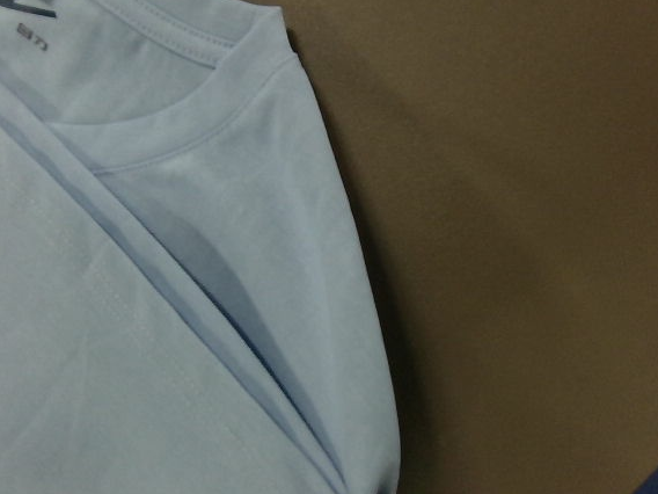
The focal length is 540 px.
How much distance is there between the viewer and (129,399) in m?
0.197

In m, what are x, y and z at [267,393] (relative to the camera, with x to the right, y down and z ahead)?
(-0.022, 0.052, 0.189)

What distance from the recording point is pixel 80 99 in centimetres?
20.0

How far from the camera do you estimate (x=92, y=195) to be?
19.9 cm

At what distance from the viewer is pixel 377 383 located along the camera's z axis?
0.156m

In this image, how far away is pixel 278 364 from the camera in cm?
18.8

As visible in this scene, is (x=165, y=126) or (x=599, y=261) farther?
(x=165, y=126)

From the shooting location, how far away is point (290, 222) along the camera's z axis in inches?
7.39

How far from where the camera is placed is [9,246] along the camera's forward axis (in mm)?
204

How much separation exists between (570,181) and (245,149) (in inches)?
4.32

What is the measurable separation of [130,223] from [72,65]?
6.5cm

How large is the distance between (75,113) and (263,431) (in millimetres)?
137

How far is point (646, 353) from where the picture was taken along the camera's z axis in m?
0.171

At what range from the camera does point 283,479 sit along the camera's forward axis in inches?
7.38

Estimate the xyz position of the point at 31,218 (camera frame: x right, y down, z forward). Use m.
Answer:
(-0.114, -0.011, 0.203)

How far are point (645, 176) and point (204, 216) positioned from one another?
14.7 cm

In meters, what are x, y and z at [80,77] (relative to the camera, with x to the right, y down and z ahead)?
(-0.094, -0.064, 0.200)

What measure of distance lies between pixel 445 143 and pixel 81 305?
14.5 cm

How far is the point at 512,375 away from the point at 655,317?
0.155 feet

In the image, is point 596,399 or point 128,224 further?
point 128,224
